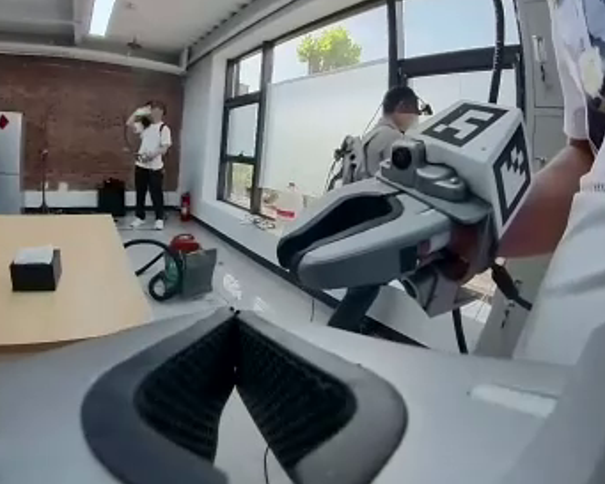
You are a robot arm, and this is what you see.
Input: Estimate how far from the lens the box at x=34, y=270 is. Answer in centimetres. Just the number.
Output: 45.3
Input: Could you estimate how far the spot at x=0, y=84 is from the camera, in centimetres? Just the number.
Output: 178.9
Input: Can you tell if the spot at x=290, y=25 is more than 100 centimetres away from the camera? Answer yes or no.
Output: Yes.
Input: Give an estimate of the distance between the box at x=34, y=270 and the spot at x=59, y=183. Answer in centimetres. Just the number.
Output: 408.2
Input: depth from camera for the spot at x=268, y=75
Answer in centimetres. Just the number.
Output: 282.5
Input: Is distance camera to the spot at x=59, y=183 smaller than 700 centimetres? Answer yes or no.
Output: Yes.
